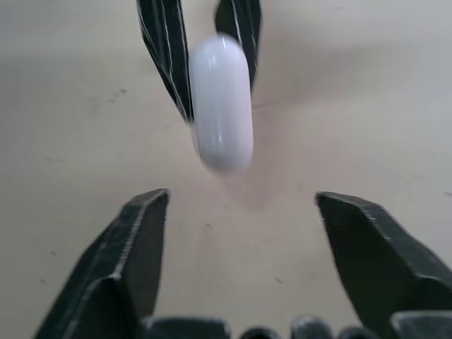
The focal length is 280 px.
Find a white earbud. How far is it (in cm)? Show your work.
Position in the image: (222, 127)
Opposite edges: (216, 36), (224, 172)
Size in pixels = √((224 - 216)² + (172 - 36)²) = 136 px
Real size ≈ 4.9 cm
Depth = focal length × real size / size in pixels = 280 × 4.9 / 136 = 10.1 cm
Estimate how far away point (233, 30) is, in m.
0.11
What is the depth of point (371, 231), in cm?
7.1
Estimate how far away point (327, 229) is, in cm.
9.8
